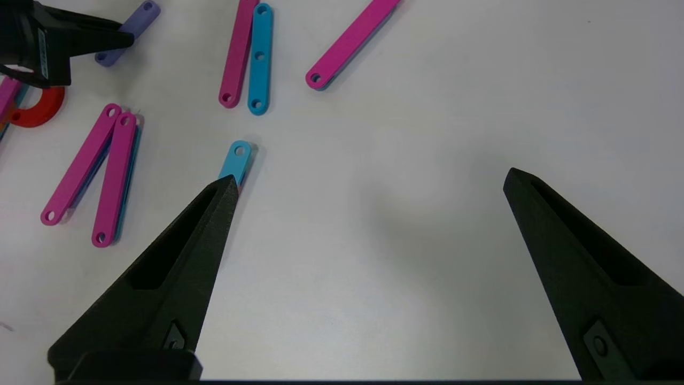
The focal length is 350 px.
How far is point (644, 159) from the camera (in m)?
0.271
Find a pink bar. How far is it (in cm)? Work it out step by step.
Position in the image: (93, 146)
Endpoints: (47, 224), (117, 106)
Size in pixels = √((117 - 47)² + (224 - 106)²) = 137 px
Physical size ≈ 12.8 cm
Distance from the camera = focal length · physical size / size in pixels = 350 · 12.8 / 137 = 32.7 cm
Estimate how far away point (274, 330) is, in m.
0.280
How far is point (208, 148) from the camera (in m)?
0.327
